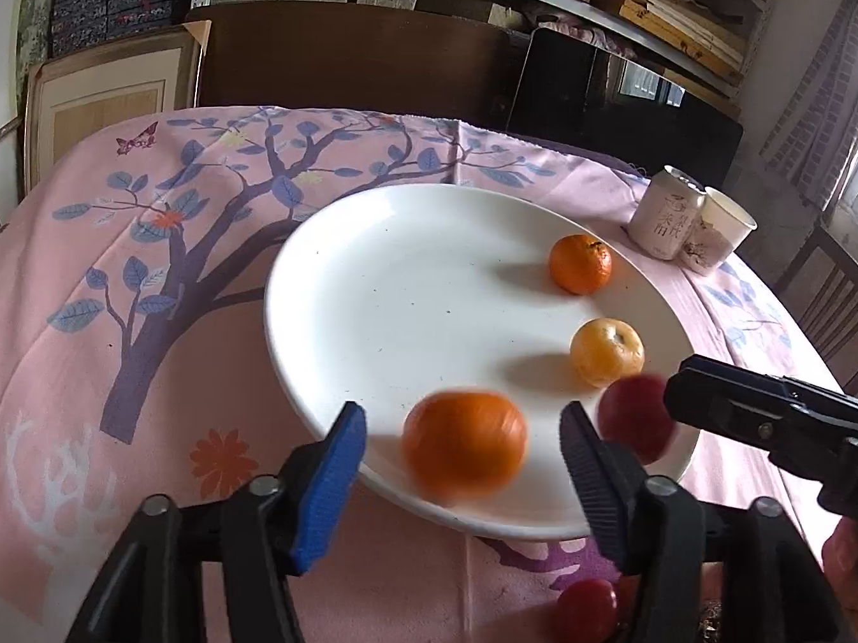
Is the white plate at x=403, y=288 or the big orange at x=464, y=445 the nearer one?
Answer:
the big orange
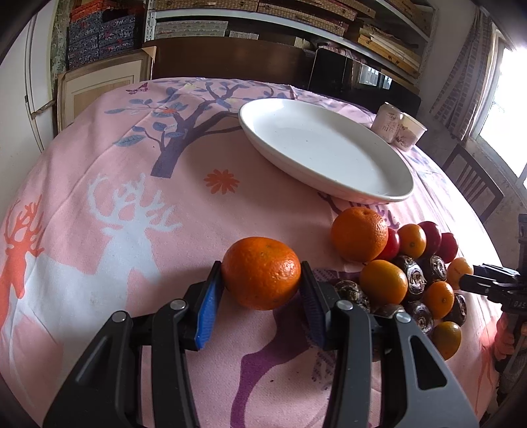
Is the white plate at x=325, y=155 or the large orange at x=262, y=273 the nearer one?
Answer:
the large orange
